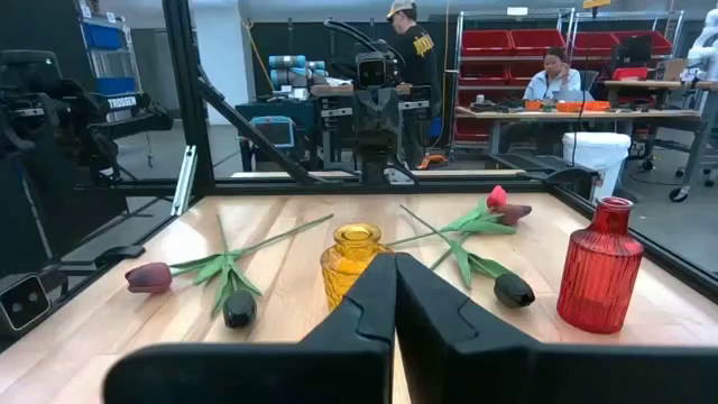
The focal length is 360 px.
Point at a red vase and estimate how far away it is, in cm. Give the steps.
Location: (604, 254)
Opposite edges: (585, 330), (618, 197)
Size in the image = sqrt((618 - 585)^2 + (330 - 197)^2) = 137 px
Physical size: about 13.2 cm
Depth = focal length * physical size / size in the image = 360 * 13.2 / 137 = 34.7 cm
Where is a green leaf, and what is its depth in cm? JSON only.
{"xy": [213, 267], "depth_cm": 46.0}
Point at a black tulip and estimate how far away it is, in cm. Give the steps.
Location: (512, 291)
Opposite edges: (498, 277), (526, 305)
Size in the image = sqrt((526 - 498)^2 + (305 - 277)^2) = 40 px
Physical size: about 4.0 cm
Depth = focal length * physical size / size in the image = 360 * 4.0 / 40 = 36.0 cm
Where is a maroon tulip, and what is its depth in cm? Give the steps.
Location: (148, 278)
Opposite edges: (148, 264), (148, 292)
Size in the image = 292 - 264 = 28 px
Physical size: about 3.2 cm
Depth = focal length * physical size / size in the image = 360 * 3.2 / 28 = 41.1 cm
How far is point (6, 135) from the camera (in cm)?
54.2
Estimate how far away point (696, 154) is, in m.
3.044
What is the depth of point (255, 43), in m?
4.471
